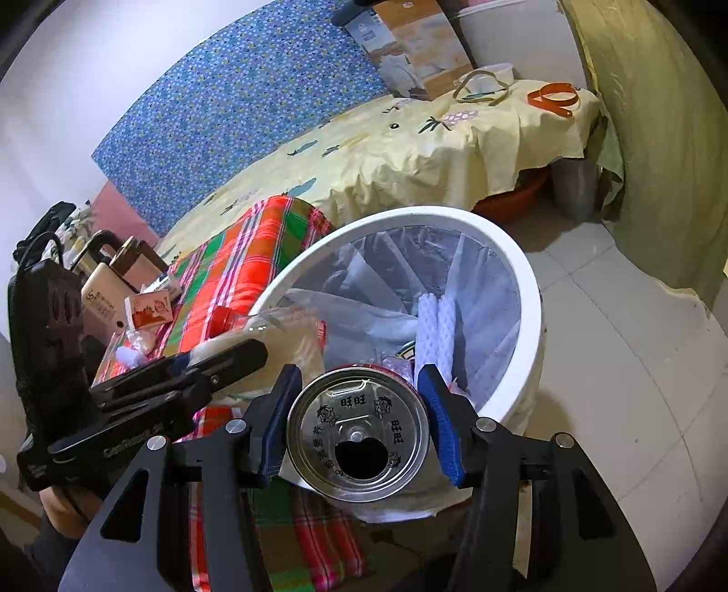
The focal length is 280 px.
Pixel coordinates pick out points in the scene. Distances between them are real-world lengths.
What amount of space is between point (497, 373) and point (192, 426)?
19.3 centimetres

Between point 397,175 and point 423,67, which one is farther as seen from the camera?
point 423,67

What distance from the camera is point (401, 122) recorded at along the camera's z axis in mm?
751

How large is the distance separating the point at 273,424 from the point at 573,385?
0.67 m

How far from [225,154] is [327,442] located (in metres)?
1.60

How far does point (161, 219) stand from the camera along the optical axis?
137.2cm

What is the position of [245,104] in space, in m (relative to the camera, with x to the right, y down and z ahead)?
(-0.569, -1.015, 1.098)

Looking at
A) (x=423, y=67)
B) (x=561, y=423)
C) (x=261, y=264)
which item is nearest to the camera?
(x=261, y=264)

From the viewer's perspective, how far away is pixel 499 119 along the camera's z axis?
49.1 centimetres

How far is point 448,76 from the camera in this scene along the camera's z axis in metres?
0.83

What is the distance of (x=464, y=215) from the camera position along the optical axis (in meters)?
0.20

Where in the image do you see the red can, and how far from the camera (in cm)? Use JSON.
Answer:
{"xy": [360, 433], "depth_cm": 9.3}

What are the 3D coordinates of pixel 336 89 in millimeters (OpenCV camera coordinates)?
(-102, -1101, 1141)

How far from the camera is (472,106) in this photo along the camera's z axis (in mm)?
607

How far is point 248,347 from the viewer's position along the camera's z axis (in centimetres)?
15.0

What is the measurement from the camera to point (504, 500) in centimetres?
4.6

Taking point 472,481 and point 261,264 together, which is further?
point 261,264

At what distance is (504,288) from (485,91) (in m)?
0.94
